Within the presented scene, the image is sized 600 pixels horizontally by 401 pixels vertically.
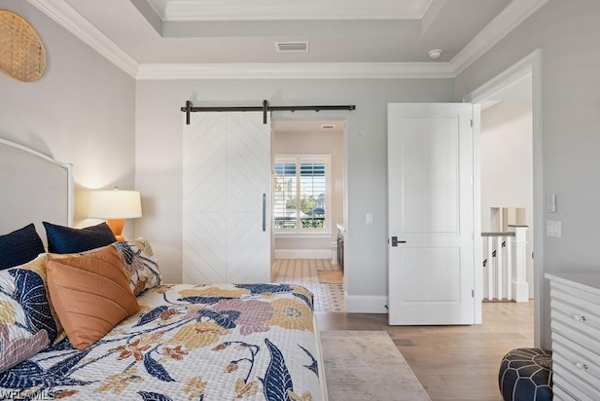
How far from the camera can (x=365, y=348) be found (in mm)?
2687

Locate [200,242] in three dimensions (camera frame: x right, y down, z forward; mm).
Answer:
(-1143, 487, 3580)

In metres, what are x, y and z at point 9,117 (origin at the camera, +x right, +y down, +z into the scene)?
(-1.86, -0.53, 1.98)

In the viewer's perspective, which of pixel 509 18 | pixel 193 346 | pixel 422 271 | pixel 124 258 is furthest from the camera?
pixel 422 271

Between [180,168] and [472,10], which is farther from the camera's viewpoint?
[180,168]

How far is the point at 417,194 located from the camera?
10.7 ft

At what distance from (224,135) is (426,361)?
297cm

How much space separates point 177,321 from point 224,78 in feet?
9.38

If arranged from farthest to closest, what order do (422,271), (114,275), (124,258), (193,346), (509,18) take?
(422,271), (509,18), (124,258), (114,275), (193,346)

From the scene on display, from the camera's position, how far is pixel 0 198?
185 centimetres

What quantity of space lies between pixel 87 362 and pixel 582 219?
8.62 feet

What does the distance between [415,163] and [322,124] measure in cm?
332

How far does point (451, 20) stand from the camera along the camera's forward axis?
262 cm

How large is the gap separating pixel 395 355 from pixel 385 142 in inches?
86.6

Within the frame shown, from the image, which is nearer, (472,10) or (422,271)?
(472,10)

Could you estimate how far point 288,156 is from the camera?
7018mm

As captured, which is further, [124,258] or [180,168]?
[180,168]

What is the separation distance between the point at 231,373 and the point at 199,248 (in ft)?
8.81

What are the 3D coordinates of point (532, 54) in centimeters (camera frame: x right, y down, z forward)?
(170, -106, 227)

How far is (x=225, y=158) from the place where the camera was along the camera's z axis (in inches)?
140

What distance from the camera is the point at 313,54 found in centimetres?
322

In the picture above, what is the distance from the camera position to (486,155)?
4.90m

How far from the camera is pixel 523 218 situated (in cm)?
513
